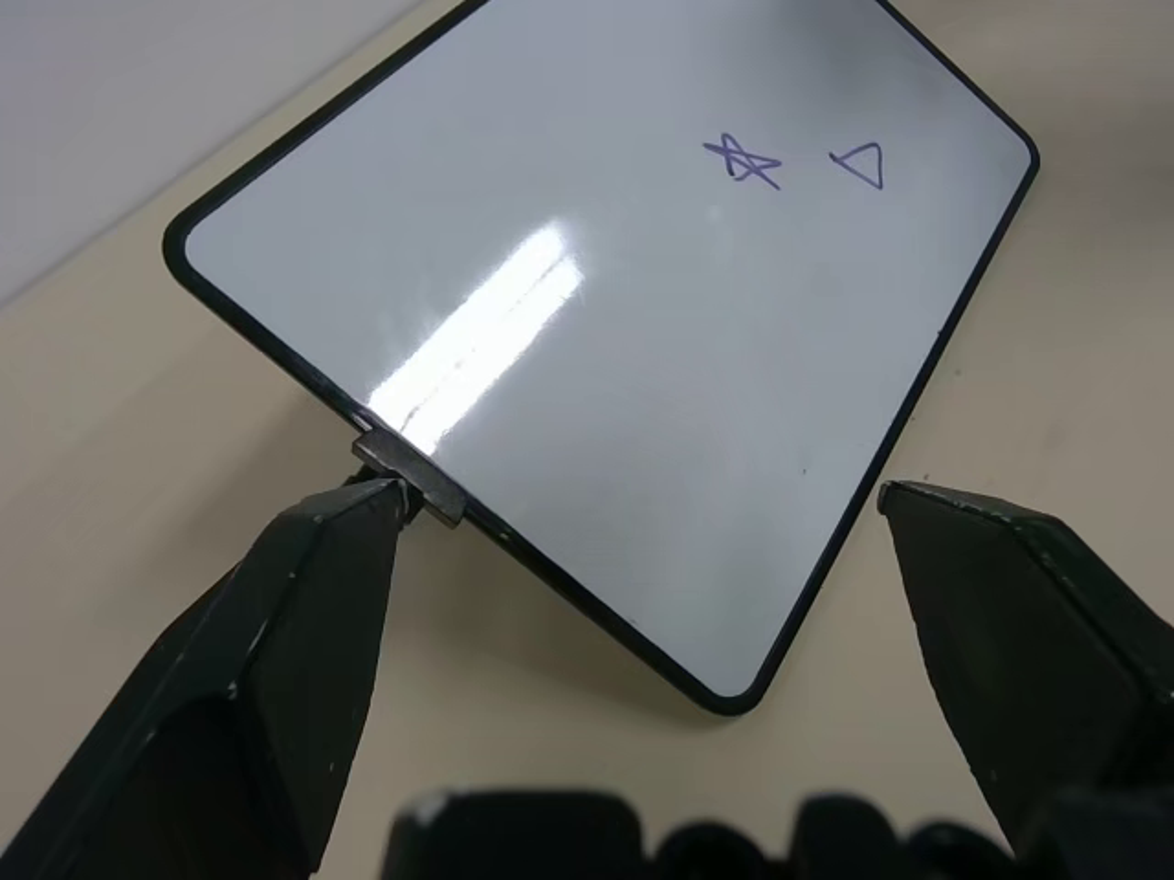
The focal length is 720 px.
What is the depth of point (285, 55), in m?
0.471
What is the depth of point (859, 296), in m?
0.249
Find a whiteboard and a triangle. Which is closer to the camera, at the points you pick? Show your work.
Whiteboard: at (642, 257), depth ≈ 22.3 cm
Triangle: at (857, 169), depth ≈ 26.5 cm
Comparison: 22.3 < 26.5
Answer: whiteboard
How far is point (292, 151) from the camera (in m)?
0.192
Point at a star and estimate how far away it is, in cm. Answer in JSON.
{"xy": [730, 151], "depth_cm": 24.7}
